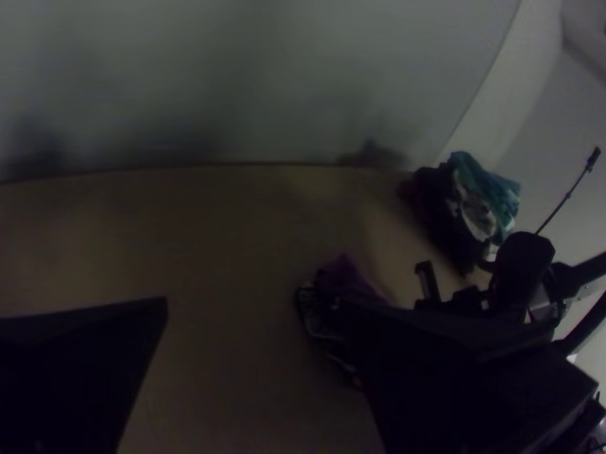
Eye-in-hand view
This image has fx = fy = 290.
camera-to-surface at (138, 364) distance:
76 millimeters.
camera-to-surface at (115, 261) distance:
307 millimeters.
camera-to-surface at (371, 98) distance:
752 millimeters.
camera-to-surface at (23, 105) distance:
291 millimeters.
camera-to-surface at (107, 132) distance:
445 millimeters.
